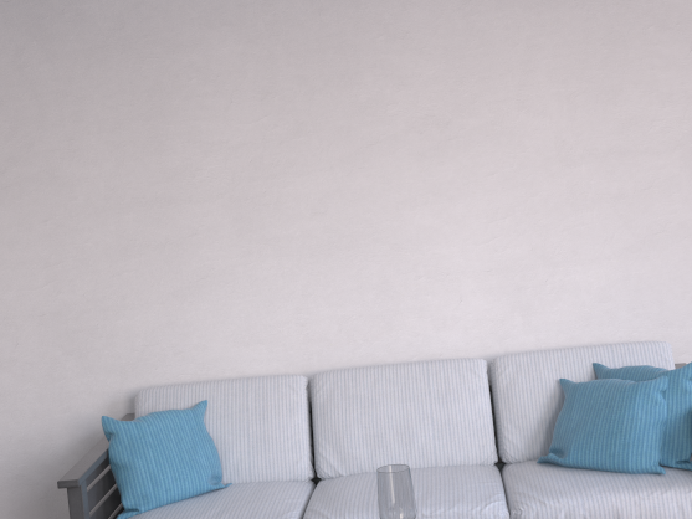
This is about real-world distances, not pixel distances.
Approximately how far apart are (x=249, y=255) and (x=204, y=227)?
8.1 inches

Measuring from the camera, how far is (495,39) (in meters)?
4.18

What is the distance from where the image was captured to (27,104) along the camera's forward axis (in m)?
4.35

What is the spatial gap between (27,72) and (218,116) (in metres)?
0.78

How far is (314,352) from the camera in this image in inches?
170

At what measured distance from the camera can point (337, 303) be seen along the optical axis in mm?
4297

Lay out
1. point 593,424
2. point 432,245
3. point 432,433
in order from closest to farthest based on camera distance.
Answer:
1. point 593,424
2. point 432,433
3. point 432,245

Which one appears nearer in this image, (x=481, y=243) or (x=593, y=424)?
(x=593, y=424)

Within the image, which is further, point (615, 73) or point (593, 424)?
point (615, 73)

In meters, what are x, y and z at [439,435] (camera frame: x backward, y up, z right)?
(-3.99, -0.63, 0.34)

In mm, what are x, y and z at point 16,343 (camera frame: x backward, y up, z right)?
(-4415, -333, -1310)

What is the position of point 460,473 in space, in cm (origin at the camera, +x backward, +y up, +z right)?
(-382, -74, 39)

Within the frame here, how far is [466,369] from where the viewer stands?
13.3ft

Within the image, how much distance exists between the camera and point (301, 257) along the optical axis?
169 inches

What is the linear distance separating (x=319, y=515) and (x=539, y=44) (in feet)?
6.34

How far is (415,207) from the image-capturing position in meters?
4.25

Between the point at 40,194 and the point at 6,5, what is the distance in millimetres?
758

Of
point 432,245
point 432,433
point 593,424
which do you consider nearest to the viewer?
point 593,424

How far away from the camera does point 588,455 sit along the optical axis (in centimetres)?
366

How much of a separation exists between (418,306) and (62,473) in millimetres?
1567

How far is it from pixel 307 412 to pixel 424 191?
3.12ft

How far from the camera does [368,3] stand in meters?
4.22

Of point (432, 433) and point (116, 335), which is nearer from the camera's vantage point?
point (432, 433)
